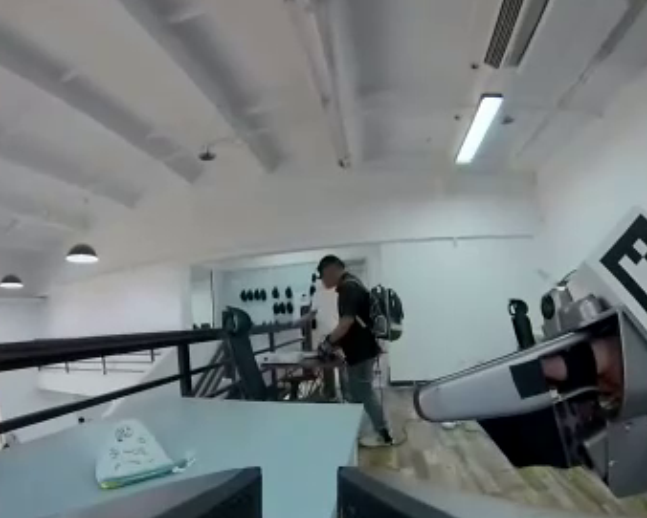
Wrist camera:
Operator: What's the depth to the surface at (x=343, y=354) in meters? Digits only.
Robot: 2.19
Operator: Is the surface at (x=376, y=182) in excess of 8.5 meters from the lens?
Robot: No
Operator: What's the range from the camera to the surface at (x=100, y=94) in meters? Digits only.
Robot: 2.95
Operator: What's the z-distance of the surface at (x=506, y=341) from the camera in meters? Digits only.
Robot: 3.88
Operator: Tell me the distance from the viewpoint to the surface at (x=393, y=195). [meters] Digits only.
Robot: 4.68
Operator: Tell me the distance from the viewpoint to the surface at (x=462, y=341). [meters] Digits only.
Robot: 4.02
